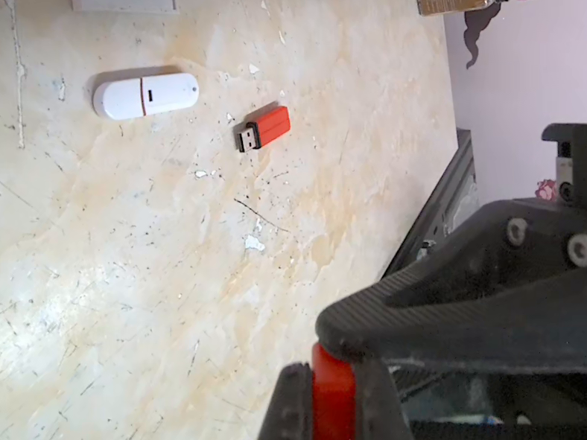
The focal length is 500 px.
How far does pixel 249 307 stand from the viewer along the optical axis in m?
0.335

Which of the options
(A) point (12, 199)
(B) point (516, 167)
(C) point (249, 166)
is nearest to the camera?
(A) point (12, 199)

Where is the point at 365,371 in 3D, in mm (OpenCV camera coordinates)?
(13, 24, 95)

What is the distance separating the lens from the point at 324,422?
9.1 centimetres

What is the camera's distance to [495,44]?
73.2cm

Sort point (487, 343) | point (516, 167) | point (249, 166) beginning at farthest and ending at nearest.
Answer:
point (516, 167) > point (249, 166) > point (487, 343)

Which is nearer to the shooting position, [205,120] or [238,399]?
[205,120]

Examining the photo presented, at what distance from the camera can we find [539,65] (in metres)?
0.715

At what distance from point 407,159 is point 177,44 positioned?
370 millimetres

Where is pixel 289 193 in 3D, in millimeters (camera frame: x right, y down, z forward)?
(-2, -20, 365)

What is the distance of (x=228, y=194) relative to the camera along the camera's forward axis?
0.307m

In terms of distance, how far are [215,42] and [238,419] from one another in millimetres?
213

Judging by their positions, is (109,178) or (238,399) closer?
(109,178)

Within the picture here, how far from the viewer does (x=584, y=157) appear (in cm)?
13.7

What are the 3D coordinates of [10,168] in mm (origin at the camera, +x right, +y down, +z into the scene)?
(-107, -20, 198)

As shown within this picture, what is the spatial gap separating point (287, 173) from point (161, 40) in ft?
0.454

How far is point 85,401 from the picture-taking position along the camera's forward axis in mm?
239

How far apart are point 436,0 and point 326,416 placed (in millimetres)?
582

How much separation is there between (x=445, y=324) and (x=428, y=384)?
35 millimetres

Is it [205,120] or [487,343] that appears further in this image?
[205,120]

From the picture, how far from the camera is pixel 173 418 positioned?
286 millimetres

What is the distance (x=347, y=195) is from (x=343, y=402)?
1.178ft

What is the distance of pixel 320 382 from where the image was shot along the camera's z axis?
0.311 ft
